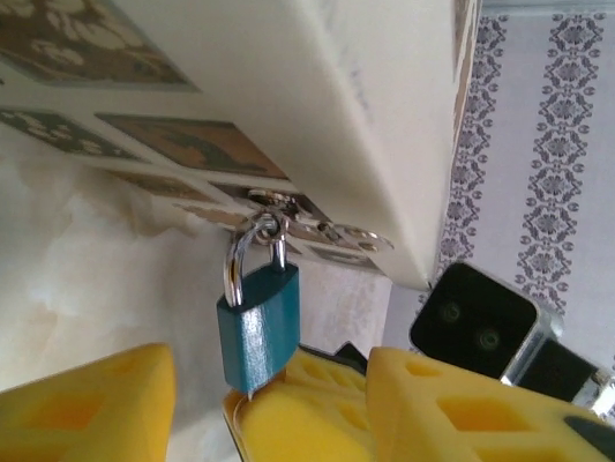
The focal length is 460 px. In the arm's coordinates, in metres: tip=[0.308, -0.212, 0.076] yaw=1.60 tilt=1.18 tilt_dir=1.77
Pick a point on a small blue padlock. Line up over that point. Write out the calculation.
Small blue padlock: pixel (260, 326)
Where the gripper would land: (52, 306)
Offset right in the picture ~ 0.015 m
Offset up in the picture ~ 0.000 m
Picture right, in the arm's axes = (cos(yaw), sin(yaw)) = (cos(1.60), sin(1.60)) = (-0.029, 1.000)
Picture up, in the arm's axes = (-sin(yaw), cos(yaw)) = (-1.000, -0.029)
Move = offset right * picture right + offset up * picture up = 0.015 * (-0.029, 1.000) + 0.000 * (-1.000, -0.029) = (0.000, 0.015) m
Target = tip + move = (0.308, -0.212) + (0.000, 0.015) = (0.308, -0.197) m
Length of the move = sqrt(0.000**2 + 0.015**2) = 0.015 m
Lined up before moving (within 0.02 m)? 0.015 < 0.02, so yes
